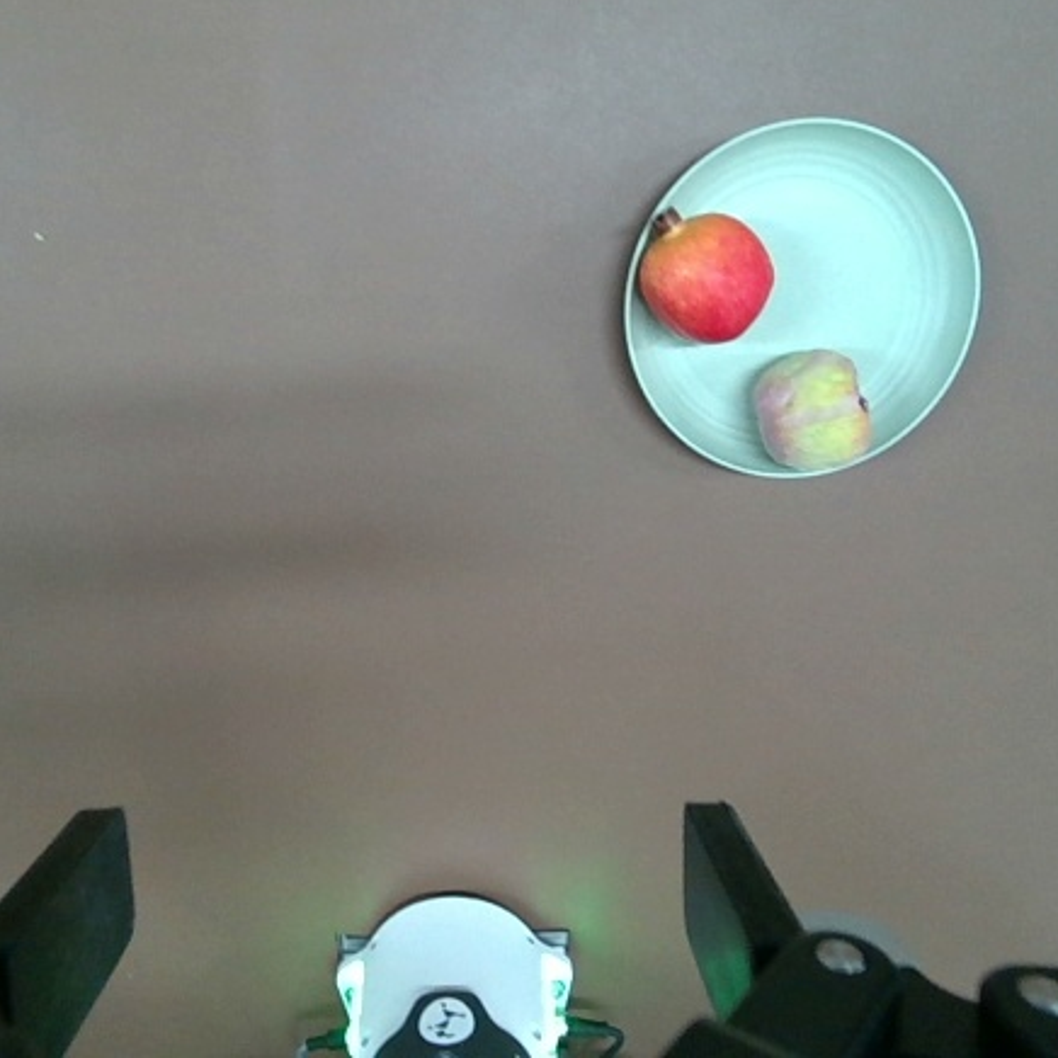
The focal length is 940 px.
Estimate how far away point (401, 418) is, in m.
0.64
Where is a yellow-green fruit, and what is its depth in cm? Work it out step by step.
Location: (816, 425)
Edge pixels: (798, 352), (826, 467)
Size in the image = sqrt((826 - 798)^2 + (467 - 352)^2) = 118 px
True size: about 7.4 cm
Depth = focal length * true size / size in the image = 940 * 7.4 / 118 = 58.9 cm
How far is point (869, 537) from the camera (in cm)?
66.0
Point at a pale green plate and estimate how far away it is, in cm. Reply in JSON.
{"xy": [865, 231], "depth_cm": 60.1}
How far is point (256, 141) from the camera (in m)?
0.59
